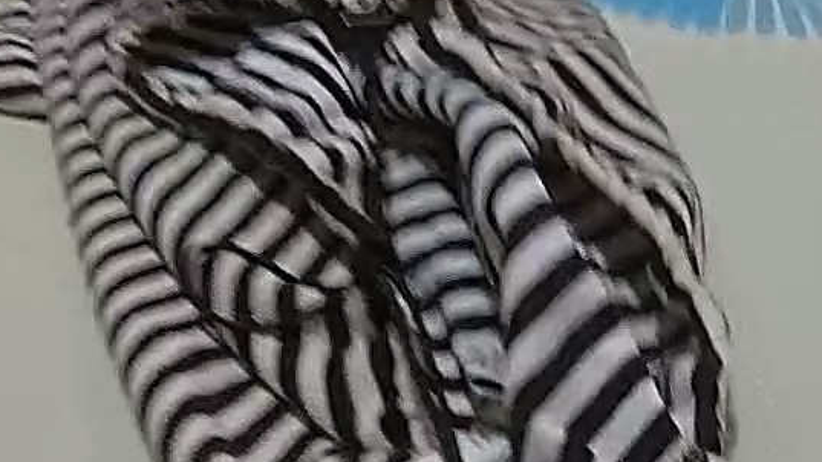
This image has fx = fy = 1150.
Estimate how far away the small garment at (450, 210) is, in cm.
40.1
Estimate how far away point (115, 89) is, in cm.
43.8
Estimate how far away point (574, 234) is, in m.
0.31
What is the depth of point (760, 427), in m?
0.33
